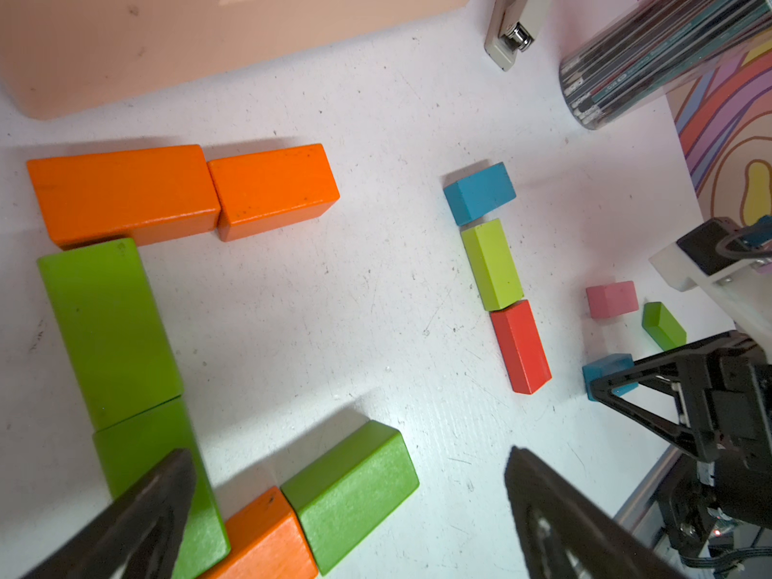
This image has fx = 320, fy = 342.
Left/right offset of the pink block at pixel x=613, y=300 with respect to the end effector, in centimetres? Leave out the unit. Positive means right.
+24.8
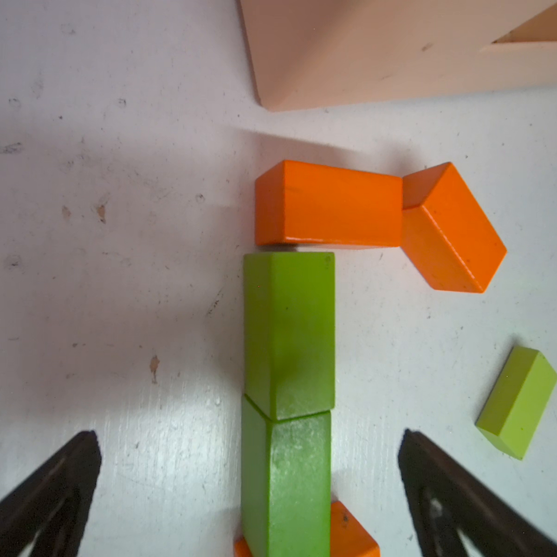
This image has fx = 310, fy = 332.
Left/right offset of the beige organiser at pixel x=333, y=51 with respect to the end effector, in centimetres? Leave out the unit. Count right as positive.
+2.8
